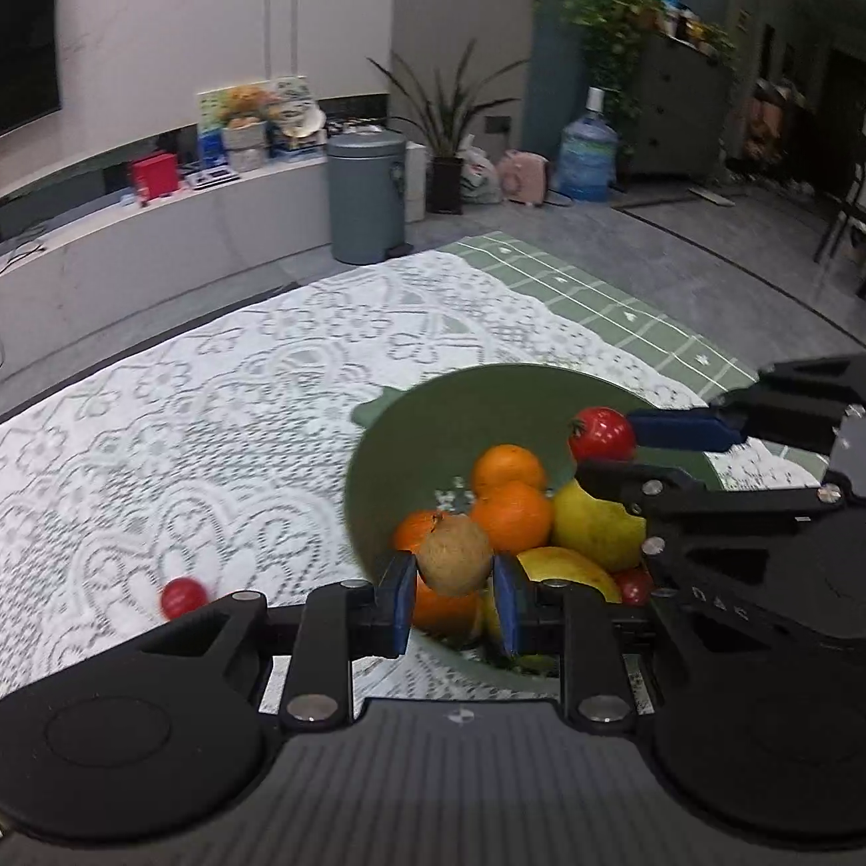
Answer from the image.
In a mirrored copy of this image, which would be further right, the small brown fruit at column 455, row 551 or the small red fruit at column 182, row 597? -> the small red fruit
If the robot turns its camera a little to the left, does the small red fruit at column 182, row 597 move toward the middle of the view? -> yes
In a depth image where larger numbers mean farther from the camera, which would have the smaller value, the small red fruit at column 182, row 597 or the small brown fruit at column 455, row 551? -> the small brown fruit
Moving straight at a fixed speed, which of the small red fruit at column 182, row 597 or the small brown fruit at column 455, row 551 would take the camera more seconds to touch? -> the small red fruit
